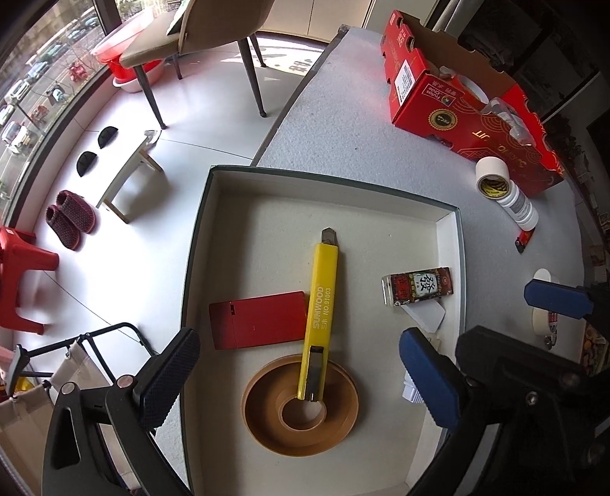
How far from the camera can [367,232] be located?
196mm

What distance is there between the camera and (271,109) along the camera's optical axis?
895 millimetres

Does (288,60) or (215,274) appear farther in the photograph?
(288,60)

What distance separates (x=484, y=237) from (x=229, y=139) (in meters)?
0.886

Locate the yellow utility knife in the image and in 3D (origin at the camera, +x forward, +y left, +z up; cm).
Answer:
[323, 303], at (15.8, -1.2, -3.8)

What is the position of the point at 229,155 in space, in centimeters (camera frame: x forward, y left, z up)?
(81.0, 27.8, 34.5)

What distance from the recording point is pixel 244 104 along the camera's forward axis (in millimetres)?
886

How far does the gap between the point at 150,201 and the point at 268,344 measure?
2.686 ft

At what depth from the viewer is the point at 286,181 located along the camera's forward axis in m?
0.172

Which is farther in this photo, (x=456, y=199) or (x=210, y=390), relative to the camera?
(x=456, y=199)

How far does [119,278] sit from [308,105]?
811 millimetres

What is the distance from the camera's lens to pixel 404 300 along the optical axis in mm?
163

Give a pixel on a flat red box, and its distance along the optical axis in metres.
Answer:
(258, 324), 0.155 metres

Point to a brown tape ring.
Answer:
(301, 416)

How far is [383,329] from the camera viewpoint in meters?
0.177

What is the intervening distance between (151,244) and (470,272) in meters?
0.849

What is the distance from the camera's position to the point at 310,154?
21.5 cm

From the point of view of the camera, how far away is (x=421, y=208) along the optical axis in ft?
0.625

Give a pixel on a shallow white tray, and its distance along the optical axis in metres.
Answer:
(196, 245), 0.145 metres

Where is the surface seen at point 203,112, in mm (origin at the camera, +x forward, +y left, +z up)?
(856, 436, 603)

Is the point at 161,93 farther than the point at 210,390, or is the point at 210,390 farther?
the point at 161,93
